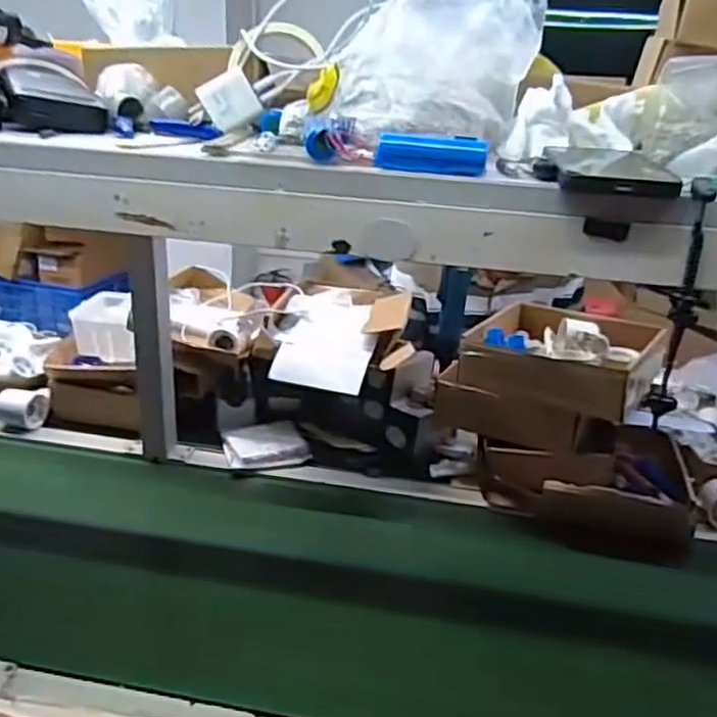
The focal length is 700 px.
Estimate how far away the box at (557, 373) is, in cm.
103.4
